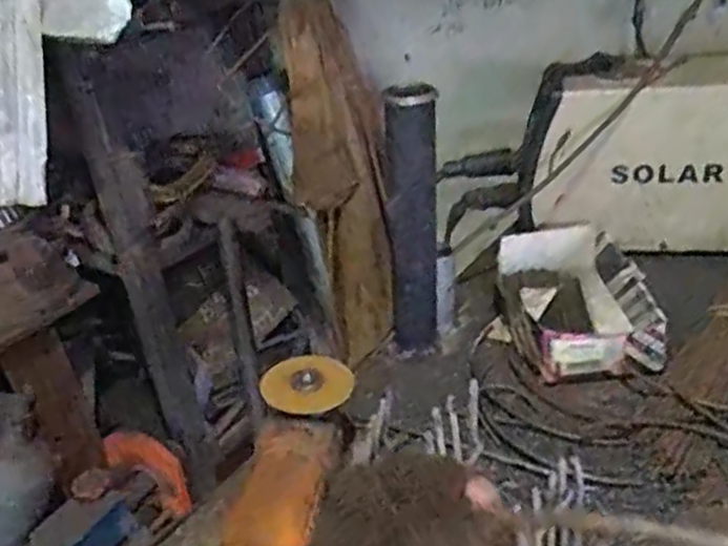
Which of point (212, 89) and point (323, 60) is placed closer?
point (323, 60)

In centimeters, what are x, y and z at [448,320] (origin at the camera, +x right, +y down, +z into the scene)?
(9.9, 5.6, 88.2)

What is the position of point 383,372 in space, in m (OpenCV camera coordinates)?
(0.021, 0.107, 0.807)

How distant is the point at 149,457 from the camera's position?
1.402 m

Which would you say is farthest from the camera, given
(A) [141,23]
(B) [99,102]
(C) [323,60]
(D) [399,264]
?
(B) [99,102]

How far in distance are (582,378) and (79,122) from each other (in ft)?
3.201

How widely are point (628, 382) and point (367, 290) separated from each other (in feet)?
2.159

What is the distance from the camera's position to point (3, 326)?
1.233 m

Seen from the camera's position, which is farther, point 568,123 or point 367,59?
point 367,59

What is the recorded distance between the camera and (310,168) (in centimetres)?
127.0

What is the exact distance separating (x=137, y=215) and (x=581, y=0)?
82.1 cm

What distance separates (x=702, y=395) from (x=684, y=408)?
27mm

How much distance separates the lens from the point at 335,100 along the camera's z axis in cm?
119.3

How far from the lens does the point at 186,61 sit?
1.344m

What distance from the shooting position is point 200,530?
637mm

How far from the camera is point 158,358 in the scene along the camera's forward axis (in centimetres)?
162.6

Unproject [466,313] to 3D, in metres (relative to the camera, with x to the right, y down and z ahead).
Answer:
(0.126, 0.049, 0.918)

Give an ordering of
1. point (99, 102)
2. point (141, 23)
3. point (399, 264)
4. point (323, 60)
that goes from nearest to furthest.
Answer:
point (399, 264)
point (141, 23)
point (323, 60)
point (99, 102)

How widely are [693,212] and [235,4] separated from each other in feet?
2.565

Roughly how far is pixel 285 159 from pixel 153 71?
273 millimetres

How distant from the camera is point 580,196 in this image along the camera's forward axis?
3.086ft

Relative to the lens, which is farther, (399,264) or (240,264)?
(240,264)

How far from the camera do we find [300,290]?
1589mm
